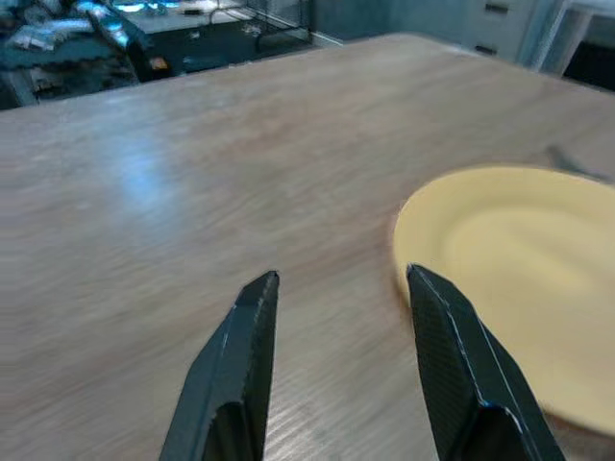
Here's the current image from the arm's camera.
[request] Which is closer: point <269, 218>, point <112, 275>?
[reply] point <112, 275>
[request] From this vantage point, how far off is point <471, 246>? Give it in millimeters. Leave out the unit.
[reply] 261
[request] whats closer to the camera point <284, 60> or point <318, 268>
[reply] point <318, 268>
